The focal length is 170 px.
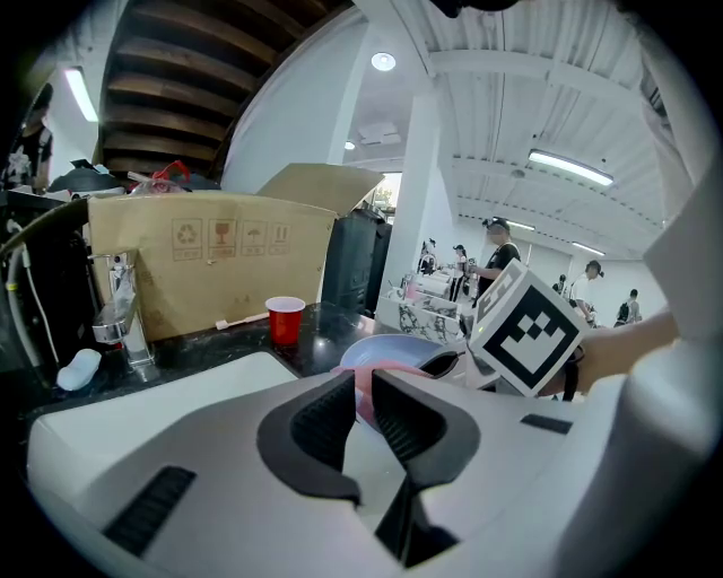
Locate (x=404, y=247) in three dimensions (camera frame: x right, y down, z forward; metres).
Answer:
(0.348, -0.348, 1.376)

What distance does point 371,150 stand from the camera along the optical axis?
10.755 feet

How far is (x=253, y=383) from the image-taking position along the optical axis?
20.9 cm

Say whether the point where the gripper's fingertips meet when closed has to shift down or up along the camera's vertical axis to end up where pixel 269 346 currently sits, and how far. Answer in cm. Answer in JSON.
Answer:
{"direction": "down", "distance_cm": 5.5}

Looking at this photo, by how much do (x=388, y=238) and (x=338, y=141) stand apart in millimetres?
1056

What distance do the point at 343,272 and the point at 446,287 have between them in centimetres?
122.1

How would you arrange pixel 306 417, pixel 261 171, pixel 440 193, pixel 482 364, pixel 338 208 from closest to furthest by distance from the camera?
pixel 306 417
pixel 482 364
pixel 338 208
pixel 261 171
pixel 440 193

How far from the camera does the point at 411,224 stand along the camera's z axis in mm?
1320

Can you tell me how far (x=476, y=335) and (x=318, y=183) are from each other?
69.4 centimetres

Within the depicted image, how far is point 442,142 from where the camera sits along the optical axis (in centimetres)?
177.3

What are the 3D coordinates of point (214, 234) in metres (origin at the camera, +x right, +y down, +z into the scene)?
(-0.257, -0.096, 0.232)

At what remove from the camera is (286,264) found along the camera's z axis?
388 mm

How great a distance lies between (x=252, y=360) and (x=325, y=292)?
0.796 metres

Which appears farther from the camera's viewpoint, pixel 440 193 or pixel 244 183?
pixel 440 193

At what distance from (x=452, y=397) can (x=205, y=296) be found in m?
0.393

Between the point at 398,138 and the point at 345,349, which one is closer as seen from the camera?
the point at 345,349

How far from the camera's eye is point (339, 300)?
1078 mm

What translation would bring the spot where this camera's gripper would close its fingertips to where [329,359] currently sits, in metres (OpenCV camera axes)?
(-0.070, 0.077, 0.190)

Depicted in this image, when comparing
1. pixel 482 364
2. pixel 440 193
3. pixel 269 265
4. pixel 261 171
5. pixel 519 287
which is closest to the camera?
pixel 519 287

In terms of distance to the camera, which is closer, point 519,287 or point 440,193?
point 519,287

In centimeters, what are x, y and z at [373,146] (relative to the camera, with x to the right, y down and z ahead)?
(23.0, -323.8, 318.2)

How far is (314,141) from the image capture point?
0.662 m

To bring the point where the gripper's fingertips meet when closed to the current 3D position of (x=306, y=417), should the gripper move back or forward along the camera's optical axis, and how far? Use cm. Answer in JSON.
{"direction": "back", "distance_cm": 4.7}

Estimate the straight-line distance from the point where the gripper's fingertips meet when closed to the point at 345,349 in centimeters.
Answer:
24.2

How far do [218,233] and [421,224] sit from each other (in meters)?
1.355

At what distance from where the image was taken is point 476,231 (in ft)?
13.888

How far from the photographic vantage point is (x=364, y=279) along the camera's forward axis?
127.9cm
